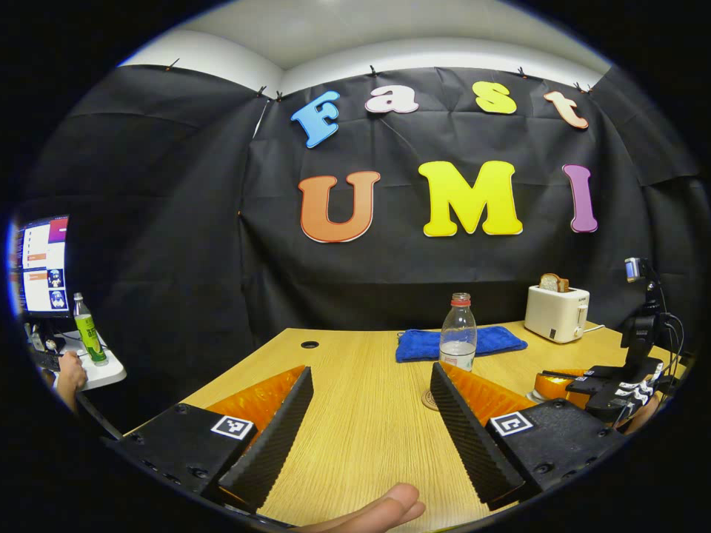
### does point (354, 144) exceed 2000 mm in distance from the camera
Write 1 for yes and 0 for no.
0

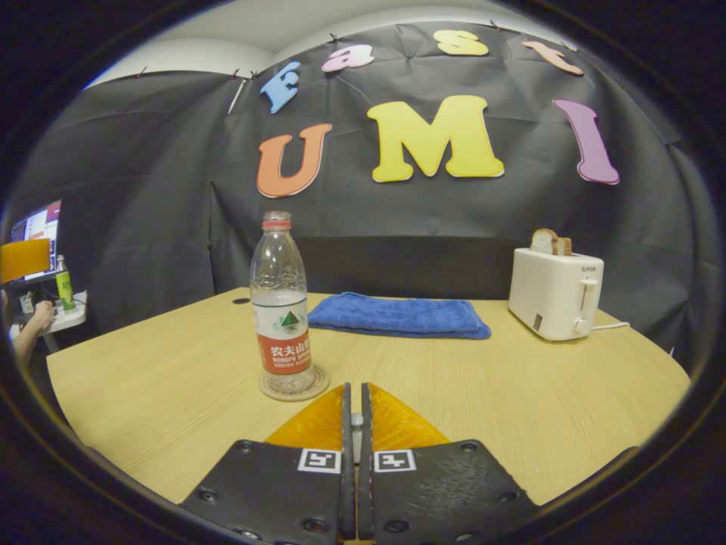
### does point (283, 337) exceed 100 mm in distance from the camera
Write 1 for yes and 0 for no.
1

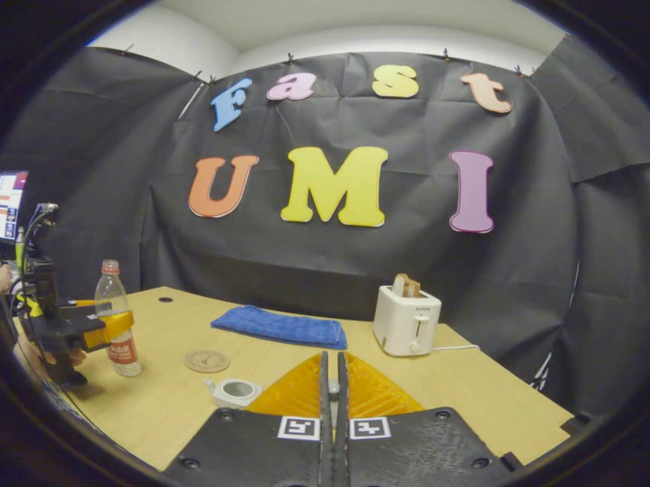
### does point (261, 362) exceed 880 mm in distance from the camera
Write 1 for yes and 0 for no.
0

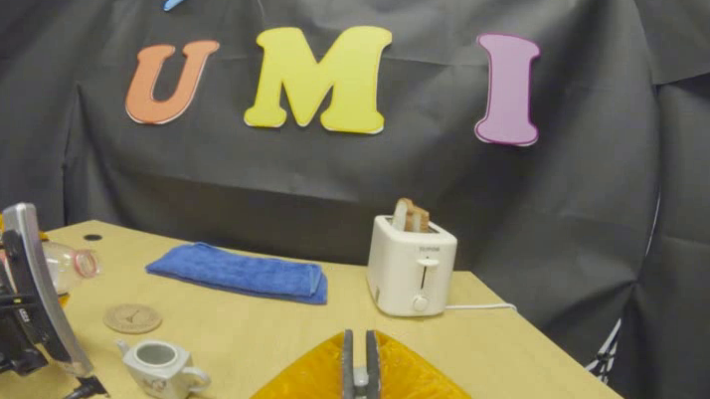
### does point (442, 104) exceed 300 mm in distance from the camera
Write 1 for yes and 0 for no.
1

